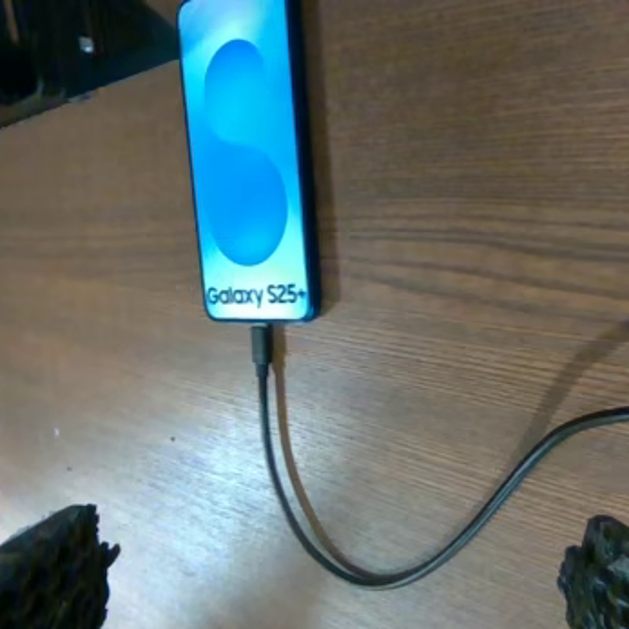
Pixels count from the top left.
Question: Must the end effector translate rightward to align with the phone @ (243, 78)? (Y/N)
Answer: N

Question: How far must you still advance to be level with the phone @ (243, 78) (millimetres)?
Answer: approx. 220 millimetres

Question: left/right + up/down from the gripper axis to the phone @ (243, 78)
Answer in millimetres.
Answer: left by 48 millimetres and up by 62 millimetres

